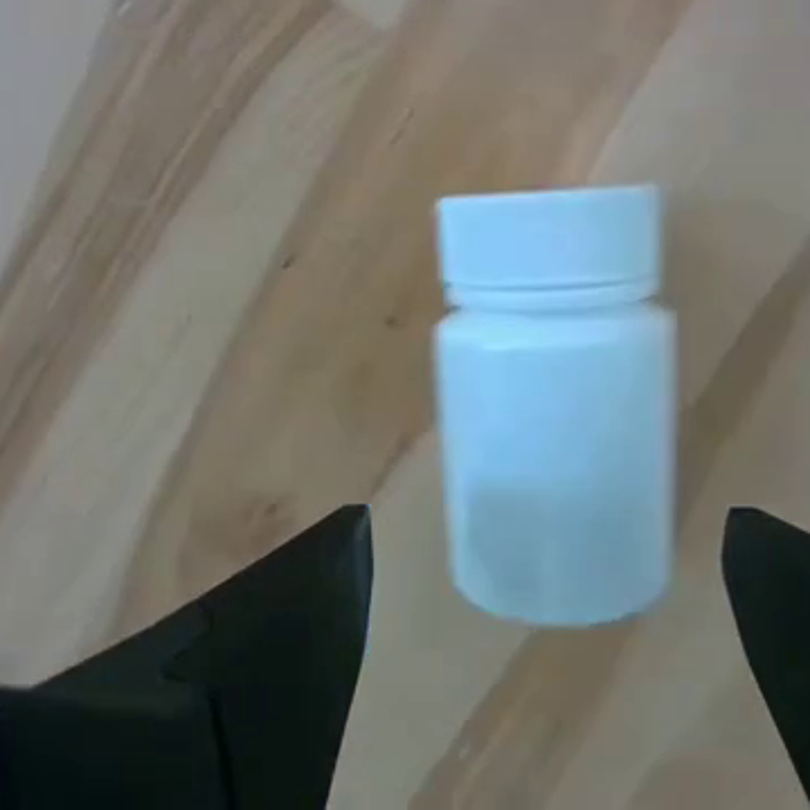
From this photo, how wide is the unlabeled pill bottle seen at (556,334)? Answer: Approx. 3.9 cm
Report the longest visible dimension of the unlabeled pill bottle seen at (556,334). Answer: Approx. 6.8 cm
